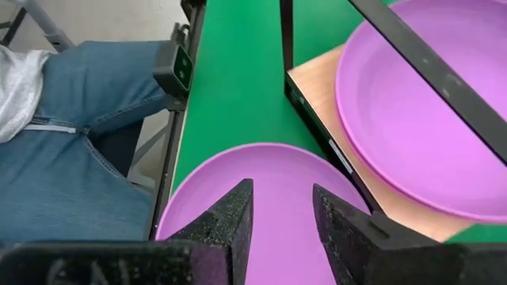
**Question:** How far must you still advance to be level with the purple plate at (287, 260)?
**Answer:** Estimated 3.3 inches.

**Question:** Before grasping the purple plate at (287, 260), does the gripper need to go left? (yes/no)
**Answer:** no

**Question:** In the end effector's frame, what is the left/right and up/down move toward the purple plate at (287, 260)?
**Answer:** Move the gripper 0.8 inches to the right and 4.9 inches down.

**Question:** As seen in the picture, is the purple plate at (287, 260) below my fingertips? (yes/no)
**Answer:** Yes.

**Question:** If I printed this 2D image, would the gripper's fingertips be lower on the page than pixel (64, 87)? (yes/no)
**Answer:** Yes.

